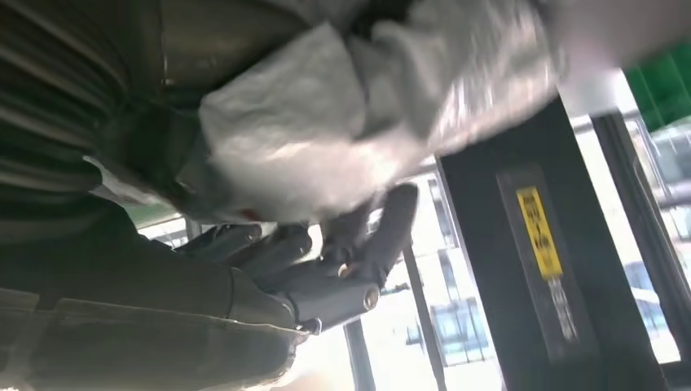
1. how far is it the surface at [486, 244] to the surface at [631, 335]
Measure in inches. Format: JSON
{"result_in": 6.4}
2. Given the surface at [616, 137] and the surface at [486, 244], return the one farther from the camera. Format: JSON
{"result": "surface at [616, 137]"}
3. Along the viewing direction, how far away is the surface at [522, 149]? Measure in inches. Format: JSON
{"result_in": 15.3}
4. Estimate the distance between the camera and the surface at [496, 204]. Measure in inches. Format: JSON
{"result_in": 15.3}
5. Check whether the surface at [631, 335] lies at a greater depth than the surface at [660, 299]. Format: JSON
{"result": false}
